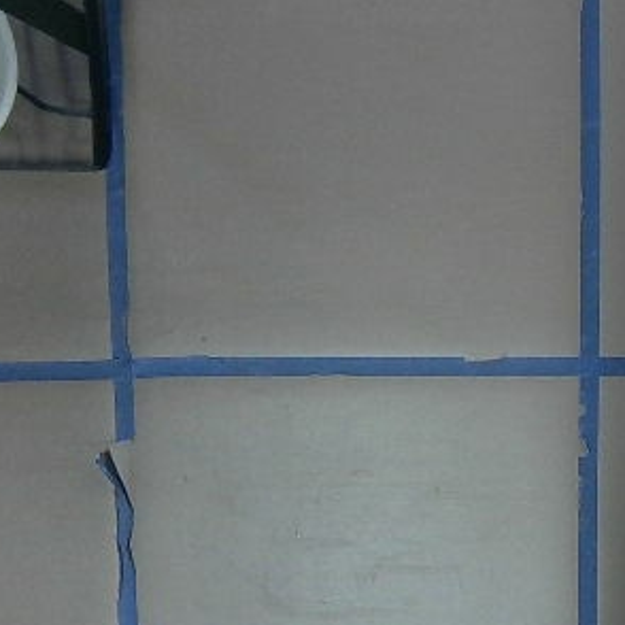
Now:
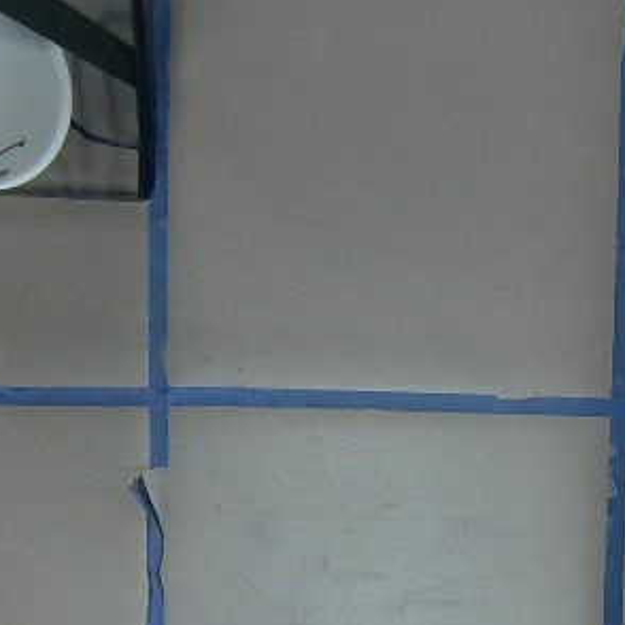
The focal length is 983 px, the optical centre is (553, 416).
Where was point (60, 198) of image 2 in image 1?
[15, 170]
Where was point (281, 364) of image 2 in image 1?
[245, 332]
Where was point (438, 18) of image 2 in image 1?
out of view
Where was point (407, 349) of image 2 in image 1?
[372, 313]
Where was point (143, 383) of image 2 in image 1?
[106, 356]
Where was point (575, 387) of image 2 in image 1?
[542, 347]
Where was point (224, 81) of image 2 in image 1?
[177, 46]
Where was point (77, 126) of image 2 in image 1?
[28, 95]
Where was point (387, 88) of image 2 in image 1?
[343, 47]
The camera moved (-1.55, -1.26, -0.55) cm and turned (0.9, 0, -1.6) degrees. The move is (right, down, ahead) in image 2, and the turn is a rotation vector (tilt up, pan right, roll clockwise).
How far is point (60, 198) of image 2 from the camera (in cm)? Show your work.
Same point in image 1: (15, 170)
Lens distortion: small
With the camera's turn undone = (15, 170) rotated by (-0.9, 0, 1.6) degrees = (24, 172)
Disparity in x = 24 - 60 = -36 px
Pixels from centre = 24 - 553 = -529 px
Depth = (focal length · move right - pixels from centre · move ahead) / disparity = (983 · (-1.55) - (-529) · (-0.55)) / (-36) = (-1523.65 - 290.95) / (-36) = -1814.6 / (-36) = 50.4 cm
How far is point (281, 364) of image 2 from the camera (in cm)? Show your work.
Same point in image 1: (245, 332)
Lens distortion: small
With the camera's turn undone = (245, 332) rotated by (-0.9, 0, 1.6) degrees = (248, 339)
Disparity in x = 248 - 281 = -33 px
Pixels from centre = 248 - 553 = -305 px
Depth = (focal length · move right - pixels from centre · move ahead) / disparity = (983 · (-1.55) - (-305) · (-0.55)) / (-33) = (-1523.65 - 167.75) / (-33) = -1691.4 / (-33) = 51.3 cm
